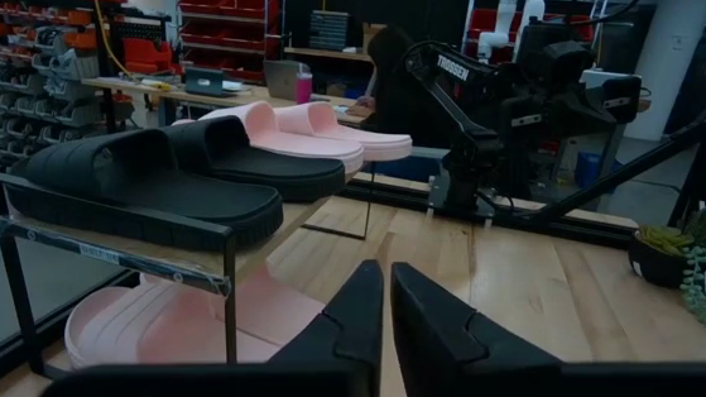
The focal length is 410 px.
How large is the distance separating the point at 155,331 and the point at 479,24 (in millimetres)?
3967

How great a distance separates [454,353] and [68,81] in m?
3.357

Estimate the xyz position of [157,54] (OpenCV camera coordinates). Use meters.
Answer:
(-1.302, -0.951, 2.724)

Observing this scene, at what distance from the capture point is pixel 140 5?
3389 mm

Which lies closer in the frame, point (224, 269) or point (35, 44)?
point (224, 269)

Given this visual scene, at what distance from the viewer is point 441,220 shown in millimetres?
775

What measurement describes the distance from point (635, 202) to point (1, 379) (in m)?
3.874

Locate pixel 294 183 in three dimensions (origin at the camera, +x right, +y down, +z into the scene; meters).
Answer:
(-0.053, -0.013, 0.374)

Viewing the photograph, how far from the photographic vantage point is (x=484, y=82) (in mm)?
679

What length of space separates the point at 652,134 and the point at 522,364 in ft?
19.862

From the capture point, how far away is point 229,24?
4.795 metres

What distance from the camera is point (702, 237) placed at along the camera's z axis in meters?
0.581

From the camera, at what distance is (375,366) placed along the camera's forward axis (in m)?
0.063

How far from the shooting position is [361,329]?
68mm

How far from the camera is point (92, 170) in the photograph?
278 mm

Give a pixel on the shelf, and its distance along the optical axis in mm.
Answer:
(135, 247), 282 mm

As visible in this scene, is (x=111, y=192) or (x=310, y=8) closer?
(x=111, y=192)

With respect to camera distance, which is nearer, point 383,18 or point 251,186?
point 251,186
